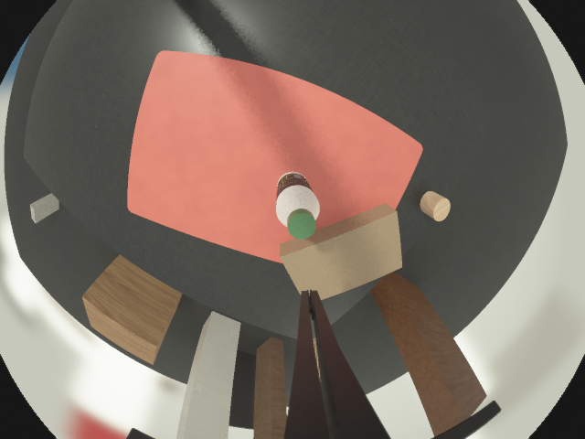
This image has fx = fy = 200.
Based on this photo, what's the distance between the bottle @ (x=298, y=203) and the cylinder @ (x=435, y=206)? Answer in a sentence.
It's about 299 millimetres.
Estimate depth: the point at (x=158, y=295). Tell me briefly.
Roughly 1161 millimetres from the viewpoint.
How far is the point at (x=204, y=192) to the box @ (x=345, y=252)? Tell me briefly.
Roughly 283 millimetres in a straight line.
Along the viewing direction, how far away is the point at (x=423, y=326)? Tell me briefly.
Looks like 928 millimetres.
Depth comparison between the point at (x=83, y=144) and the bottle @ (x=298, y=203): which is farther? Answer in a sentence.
The point at (x=83, y=144) sits farther back.
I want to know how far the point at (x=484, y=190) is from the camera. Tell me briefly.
Roughly 1289 millimetres.
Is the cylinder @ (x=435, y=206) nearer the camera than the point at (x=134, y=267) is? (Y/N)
Y.
